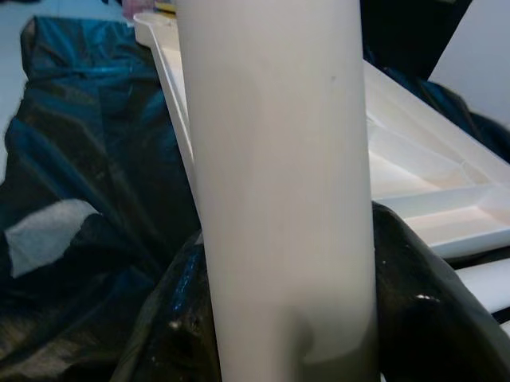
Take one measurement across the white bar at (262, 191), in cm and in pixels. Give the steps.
Physical span ≈ 3.4 cm
Opposite edges: (197, 195), (368, 185)
Span in pixels = √((368 − 197)² + (195 − 185)²) = 171 px
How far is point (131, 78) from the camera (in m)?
0.396
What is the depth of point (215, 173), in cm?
6.0
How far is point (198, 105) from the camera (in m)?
0.062
